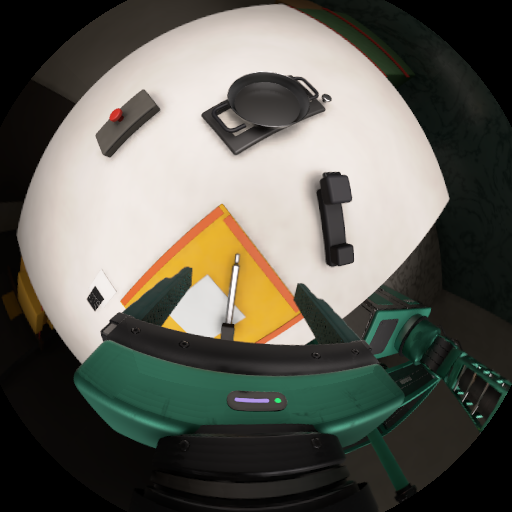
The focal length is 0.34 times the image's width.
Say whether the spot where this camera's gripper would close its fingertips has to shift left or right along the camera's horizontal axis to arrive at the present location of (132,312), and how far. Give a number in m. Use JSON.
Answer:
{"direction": "left", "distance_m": 0.063}

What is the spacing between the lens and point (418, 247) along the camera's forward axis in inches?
48.18

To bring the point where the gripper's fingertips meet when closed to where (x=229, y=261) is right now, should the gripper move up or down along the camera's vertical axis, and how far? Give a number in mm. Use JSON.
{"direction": "up", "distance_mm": 24}

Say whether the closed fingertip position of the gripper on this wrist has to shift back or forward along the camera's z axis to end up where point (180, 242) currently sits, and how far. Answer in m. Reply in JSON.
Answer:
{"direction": "forward", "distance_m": 0.126}

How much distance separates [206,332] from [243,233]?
0.825 ft

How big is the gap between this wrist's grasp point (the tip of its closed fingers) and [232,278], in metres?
0.14

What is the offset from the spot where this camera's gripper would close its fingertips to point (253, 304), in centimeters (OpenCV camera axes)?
(0.8, 7.2, 16.7)

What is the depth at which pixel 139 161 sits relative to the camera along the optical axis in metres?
0.30

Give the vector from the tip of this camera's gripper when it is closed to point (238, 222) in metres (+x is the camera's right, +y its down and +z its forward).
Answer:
(-0.021, -0.103, 0.137)

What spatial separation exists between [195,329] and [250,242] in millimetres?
248

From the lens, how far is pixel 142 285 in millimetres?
344

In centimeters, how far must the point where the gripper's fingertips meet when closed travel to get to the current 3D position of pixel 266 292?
17.3

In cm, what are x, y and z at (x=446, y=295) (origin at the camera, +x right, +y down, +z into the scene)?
(263.0, 54.5, 127.8)

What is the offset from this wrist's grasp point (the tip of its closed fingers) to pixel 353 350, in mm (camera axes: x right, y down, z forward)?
(64, 14, -135)

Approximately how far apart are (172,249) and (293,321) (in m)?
0.32

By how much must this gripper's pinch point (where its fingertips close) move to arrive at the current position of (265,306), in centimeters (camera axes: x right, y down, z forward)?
(3.5, 7.8, 17.0)

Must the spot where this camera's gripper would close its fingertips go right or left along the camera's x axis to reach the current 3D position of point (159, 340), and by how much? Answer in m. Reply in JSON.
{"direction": "left", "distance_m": 0.027}

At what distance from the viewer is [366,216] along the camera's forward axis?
35.5cm

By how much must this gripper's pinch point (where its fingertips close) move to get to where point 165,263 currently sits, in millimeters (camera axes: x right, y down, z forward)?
(-181, -19, 133)

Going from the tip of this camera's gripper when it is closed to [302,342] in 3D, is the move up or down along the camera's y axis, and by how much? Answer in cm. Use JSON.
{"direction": "down", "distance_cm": 19.8}
